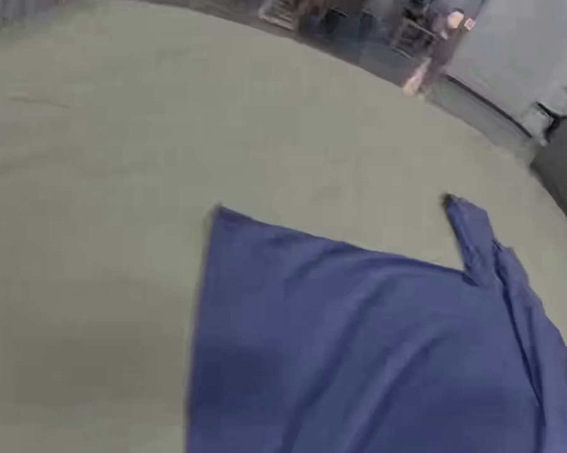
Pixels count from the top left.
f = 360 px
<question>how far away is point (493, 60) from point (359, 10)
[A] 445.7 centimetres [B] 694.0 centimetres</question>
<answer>[A] 445.7 centimetres</answer>
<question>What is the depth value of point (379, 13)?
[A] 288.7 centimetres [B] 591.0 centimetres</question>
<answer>[B] 591.0 centimetres</answer>
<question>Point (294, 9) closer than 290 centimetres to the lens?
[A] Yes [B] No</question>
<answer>[B] No</answer>
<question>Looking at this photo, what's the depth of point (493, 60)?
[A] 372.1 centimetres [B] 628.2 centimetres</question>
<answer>[B] 628.2 centimetres</answer>
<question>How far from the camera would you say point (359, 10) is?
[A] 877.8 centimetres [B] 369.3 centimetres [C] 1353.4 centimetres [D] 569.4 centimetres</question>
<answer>[B] 369.3 centimetres</answer>
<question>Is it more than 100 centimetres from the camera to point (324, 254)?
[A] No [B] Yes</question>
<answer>[A] No</answer>
